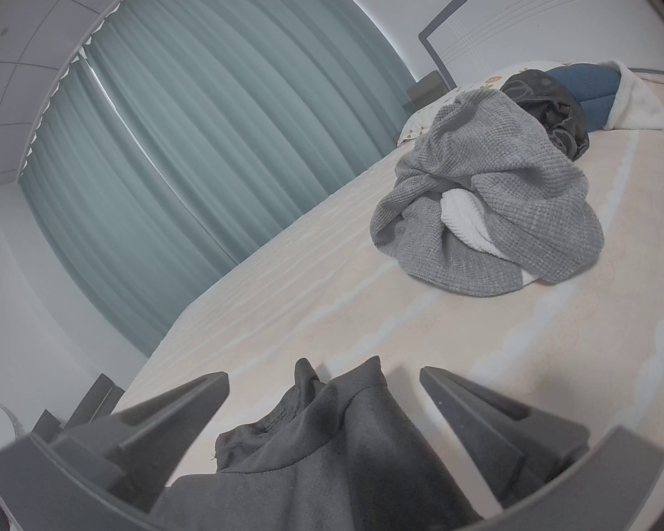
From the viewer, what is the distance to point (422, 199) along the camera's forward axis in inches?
8.22

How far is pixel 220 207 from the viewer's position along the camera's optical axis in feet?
4.073

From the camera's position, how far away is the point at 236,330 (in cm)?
34.8

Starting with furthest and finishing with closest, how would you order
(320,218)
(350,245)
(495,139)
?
(320,218) → (350,245) → (495,139)

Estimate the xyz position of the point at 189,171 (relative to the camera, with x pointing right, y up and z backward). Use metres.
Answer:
(-0.899, 0.603, -1.119)

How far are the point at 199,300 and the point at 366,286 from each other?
1.060 m

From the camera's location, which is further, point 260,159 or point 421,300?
point 260,159

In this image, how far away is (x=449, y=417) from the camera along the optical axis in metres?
0.066

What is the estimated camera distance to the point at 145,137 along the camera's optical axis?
968 millimetres

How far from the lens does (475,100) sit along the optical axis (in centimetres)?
14.0

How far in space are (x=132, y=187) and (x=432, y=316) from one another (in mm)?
1844

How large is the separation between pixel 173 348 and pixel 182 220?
1.030 m

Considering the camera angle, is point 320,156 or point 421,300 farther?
point 320,156

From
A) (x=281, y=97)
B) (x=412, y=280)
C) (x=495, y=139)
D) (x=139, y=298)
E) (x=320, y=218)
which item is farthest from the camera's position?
(x=139, y=298)

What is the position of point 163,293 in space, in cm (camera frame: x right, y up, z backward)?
(-137.3, -23.1, -142.6)

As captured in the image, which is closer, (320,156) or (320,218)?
(320,218)

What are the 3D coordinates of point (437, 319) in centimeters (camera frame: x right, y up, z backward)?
(7.6, -3.8, -14.2)

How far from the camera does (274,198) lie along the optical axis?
49.84 inches

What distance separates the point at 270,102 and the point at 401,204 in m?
1.276

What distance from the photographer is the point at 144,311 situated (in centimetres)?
147.0

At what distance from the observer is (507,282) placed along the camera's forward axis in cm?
11.8

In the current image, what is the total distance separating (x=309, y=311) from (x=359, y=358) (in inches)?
4.31

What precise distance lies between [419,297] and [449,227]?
63mm
